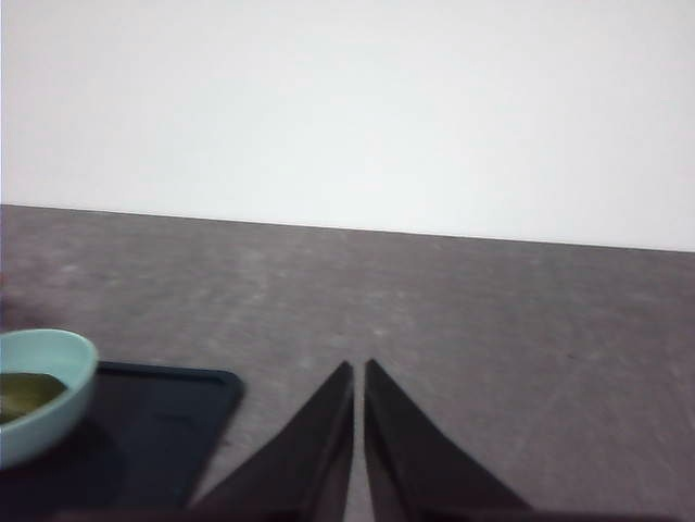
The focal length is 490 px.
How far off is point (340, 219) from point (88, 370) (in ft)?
1.454

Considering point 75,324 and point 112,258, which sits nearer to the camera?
point 75,324

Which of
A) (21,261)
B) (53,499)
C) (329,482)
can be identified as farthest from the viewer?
(21,261)

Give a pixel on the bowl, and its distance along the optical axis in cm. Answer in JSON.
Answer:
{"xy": [45, 406], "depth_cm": 33.3}

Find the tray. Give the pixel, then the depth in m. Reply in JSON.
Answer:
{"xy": [164, 419], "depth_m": 0.386}

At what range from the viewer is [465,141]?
66.6 cm

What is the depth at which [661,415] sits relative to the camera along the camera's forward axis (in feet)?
1.302

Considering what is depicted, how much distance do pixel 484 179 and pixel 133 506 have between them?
55.8 cm

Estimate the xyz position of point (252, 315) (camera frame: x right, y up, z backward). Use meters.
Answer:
(-0.111, -0.060, -0.524)

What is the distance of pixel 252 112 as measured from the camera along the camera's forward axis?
0.691 meters

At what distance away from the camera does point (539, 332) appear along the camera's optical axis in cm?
50.2

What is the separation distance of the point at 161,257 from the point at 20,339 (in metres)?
0.267

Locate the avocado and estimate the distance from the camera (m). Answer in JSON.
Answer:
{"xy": [19, 394], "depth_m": 0.333}

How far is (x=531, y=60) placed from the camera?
2.013 feet

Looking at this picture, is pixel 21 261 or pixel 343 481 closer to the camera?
pixel 343 481

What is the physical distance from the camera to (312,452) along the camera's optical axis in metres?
0.080

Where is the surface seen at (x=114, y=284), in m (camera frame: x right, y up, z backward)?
(-0.286, -0.029, -0.582)

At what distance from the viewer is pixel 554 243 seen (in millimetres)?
706

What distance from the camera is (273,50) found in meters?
0.652

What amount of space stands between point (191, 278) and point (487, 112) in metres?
0.434
